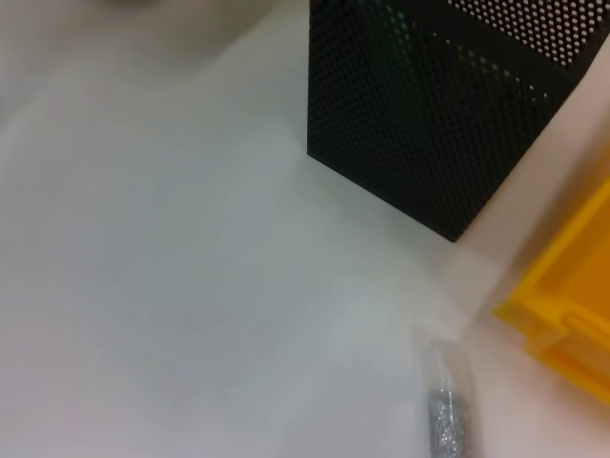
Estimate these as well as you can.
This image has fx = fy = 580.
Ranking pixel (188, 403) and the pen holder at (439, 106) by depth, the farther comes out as pixel (188, 403).
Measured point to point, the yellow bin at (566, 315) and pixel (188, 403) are 12.7 cm apart.
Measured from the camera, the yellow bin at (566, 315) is 16.7 cm away.
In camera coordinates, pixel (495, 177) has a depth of 17.3 cm.
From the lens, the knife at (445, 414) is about 20.2 cm away.
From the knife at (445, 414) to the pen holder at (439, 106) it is 10.7 cm.
